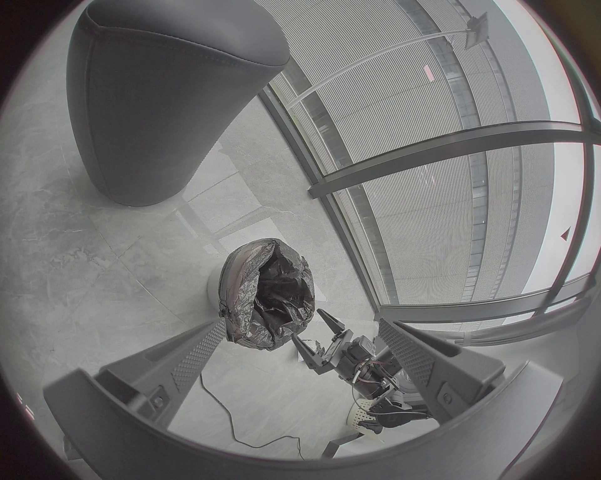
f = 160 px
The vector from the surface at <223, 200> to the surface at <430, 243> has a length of 126 centimetres.
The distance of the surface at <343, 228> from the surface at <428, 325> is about 145 centimetres.
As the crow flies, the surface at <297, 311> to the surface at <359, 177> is 69 centimetres.
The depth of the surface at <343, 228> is 111 centimetres.
